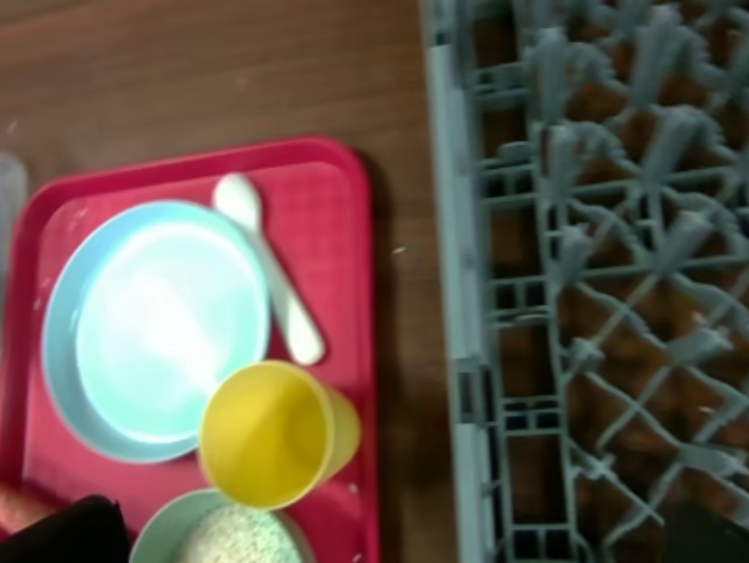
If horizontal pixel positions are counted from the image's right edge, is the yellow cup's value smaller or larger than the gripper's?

larger

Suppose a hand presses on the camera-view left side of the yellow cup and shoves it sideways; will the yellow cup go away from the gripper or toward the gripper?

toward the gripper

